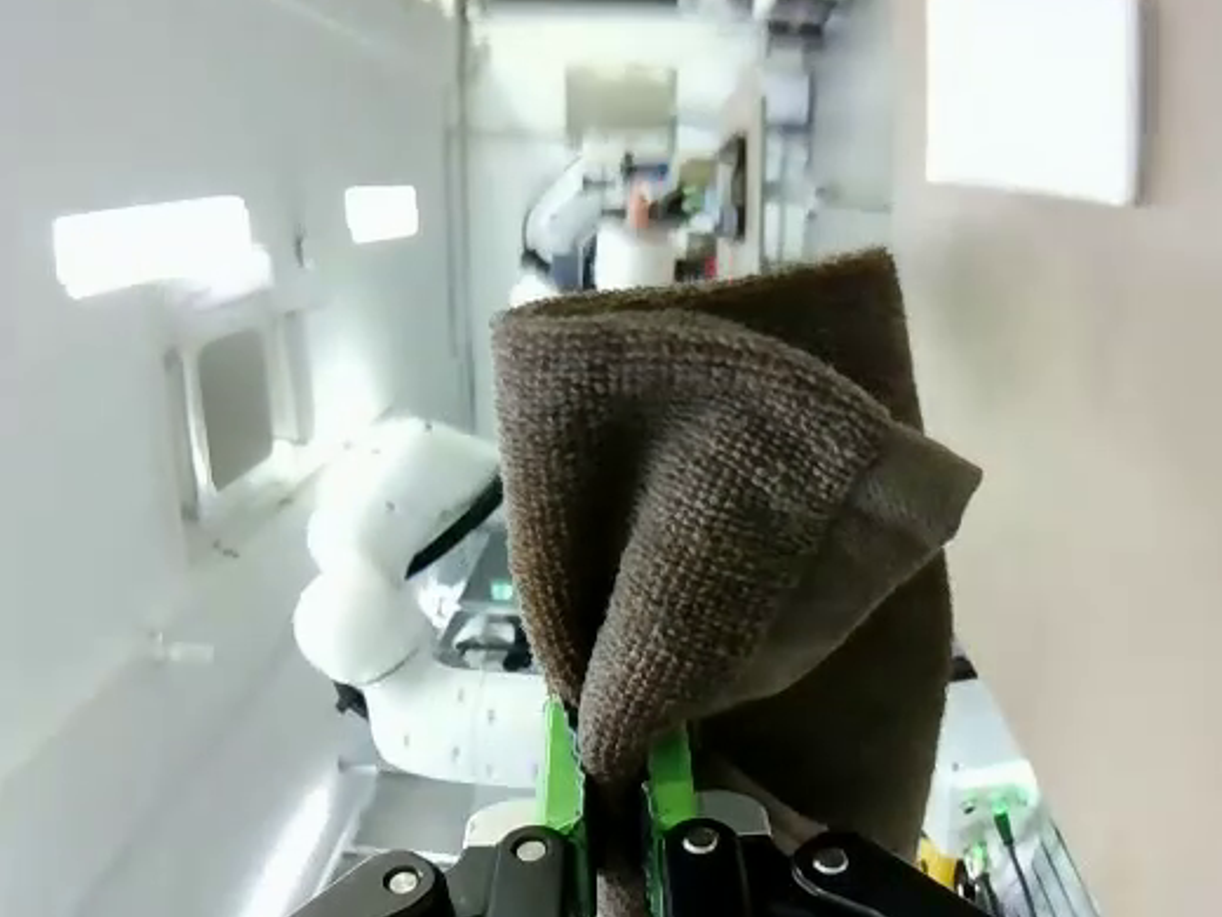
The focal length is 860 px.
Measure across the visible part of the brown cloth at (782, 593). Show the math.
Actual size: about 6.4 cm
Endpoints: (538, 657), (936, 553)
Size in the image = sqrt((936 - 538)^2 + (657 - 553)^2) = 411 px
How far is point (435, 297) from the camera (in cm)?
524.7
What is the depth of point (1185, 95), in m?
0.284
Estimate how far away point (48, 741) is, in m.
1.836
